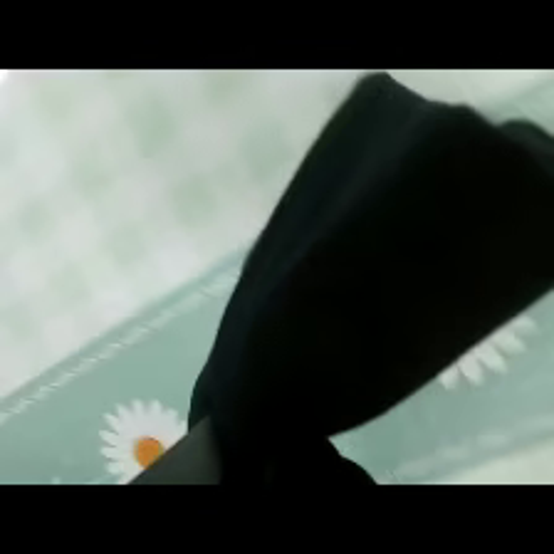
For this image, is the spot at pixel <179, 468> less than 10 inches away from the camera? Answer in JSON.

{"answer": true}

